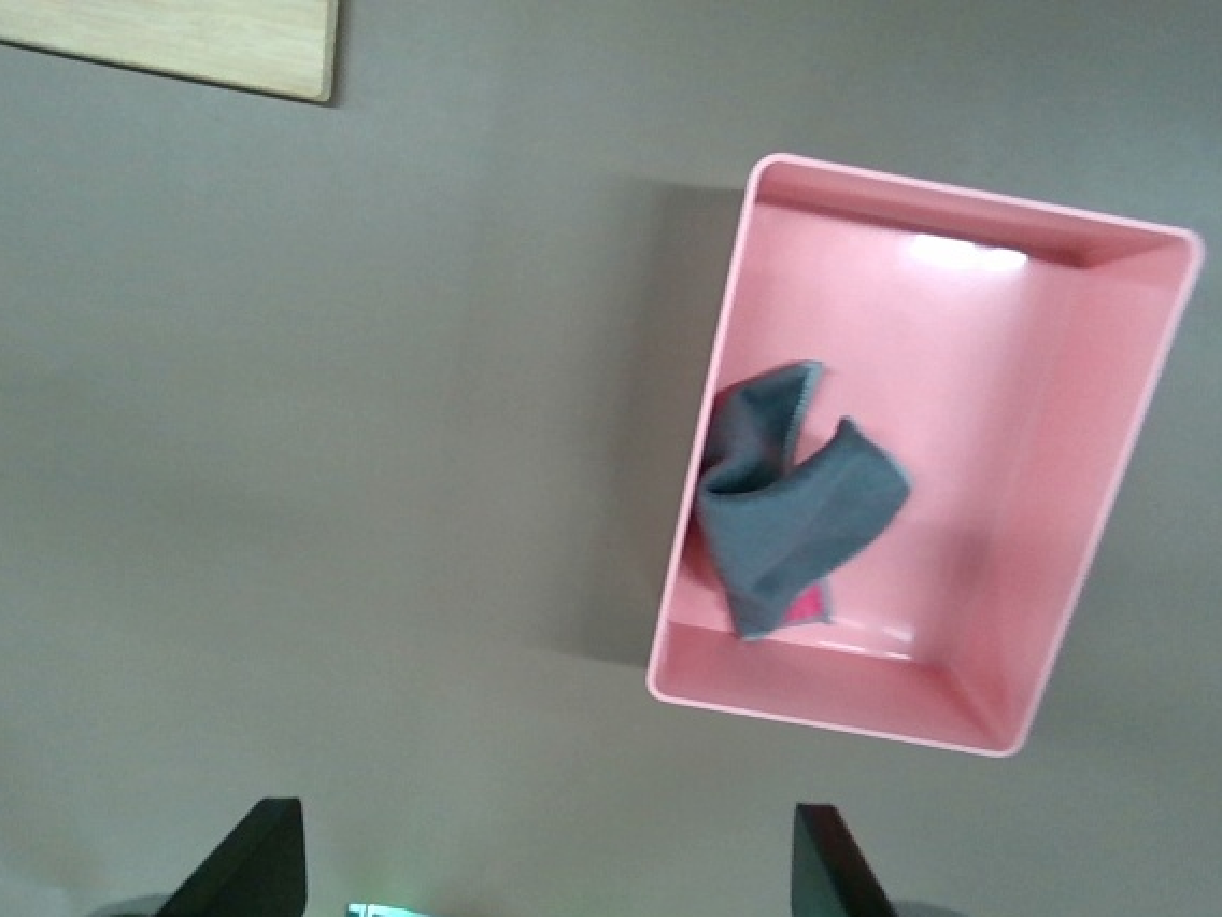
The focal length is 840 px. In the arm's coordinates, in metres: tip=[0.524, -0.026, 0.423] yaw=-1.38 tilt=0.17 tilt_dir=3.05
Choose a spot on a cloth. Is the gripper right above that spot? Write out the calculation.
Cloth: pixel (782, 522)
Going straight down, the gripper lands at: (618, 438)
Error right in the picture ≈ 0.102 m
Error up in the picture ≈ -0.040 m
Picture right, in the arm's axes = (cos(yaw), sin(yaw)) = (cos(-1.38), sin(-1.38)) = (0.190, -0.982)
Picture up, in the arm's axes = (-sin(yaw), cos(yaw)) = (0.982, 0.190)
Move = error right · picture right + error up · picture up = 0.102 · (0.190, -0.982) + (-0.040) · (0.982, 0.190) = (-0.020, -0.108) m
New position = tip + move = (0.524, -0.026) + (-0.020, -0.108) = (0.504, -0.134) m
Distance to move = √((-0.020)² + (-0.108)²) = 0.110 m
Lined up (within 0.02 m)? 0.110 ≥ 0.02, so no
